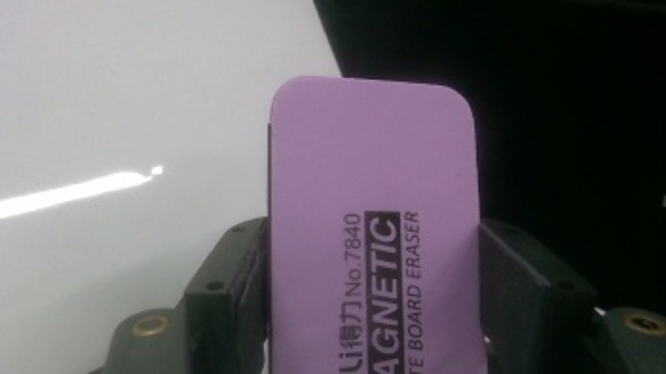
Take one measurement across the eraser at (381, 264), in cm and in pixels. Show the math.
Actual span: about 4.5 cm
Opposite edges: (269, 266), (476, 263)
Span in pixels = sqrt((476 - 269)^2 + (266 - 263)^2) = 207 px
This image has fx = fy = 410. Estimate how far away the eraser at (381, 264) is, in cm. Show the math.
Depth = focal length * actual span / span in pixels = 410 * 4.5 / 207 = 8.9 cm
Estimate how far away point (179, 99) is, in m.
0.193
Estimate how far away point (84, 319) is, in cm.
14.3
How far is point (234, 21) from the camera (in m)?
0.230
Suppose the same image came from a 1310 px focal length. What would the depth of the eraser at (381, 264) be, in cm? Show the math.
Depth = focal length * actual span / span in pixels = 1310 * 4.5 / 207 = 28.5 cm
